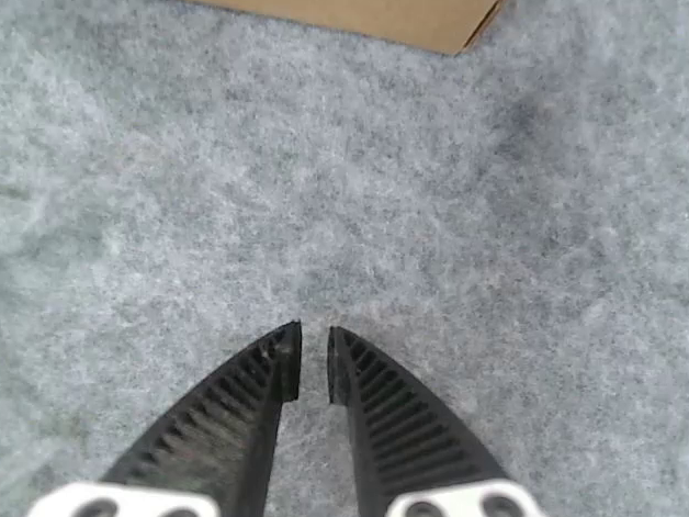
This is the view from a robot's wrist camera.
[request] please estimate depth for pixel (462,430)
[cm] Round it. Answer in a sentence.
[reply] Judging by eye, pixel (462,430) is 9 cm from the camera.
[request] Now find how far pixel (462,430) is from pixel (664,298). [cm] Round it. Answer in a sentence.
[reply] The estimated distance from pixel (462,430) to pixel (664,298) is 11 cm.
[request] Camera-to-pixel (98,277) range (cm)? Round it. Answer in a sentence.
[reply] Pixel (98,277) has a depth from the camera of 14 cm.
[request] So is pixel (177,79) further from the camera than 31 cm, would you say?
[reply] No
[request] Find the distance between pixel (670,248) and the camera. [cm] Round it. Answer in a sentence.
[reply] Measured from the camera, pixel (670,248) is 16 cm away.
[request] Tell me the distance from the camera to pixel (664,298). [cm] Round it. Answer in a sentence.
[reply] Pixel (664,298) appears at a camera distance of 16 cm.
[request] what is distance of pixel (316,144) to the camera
[cm] Round it. Answer in a sentence.
[reply] Along the camera's viewing axis, pixel (316,144) is 15 cm out.
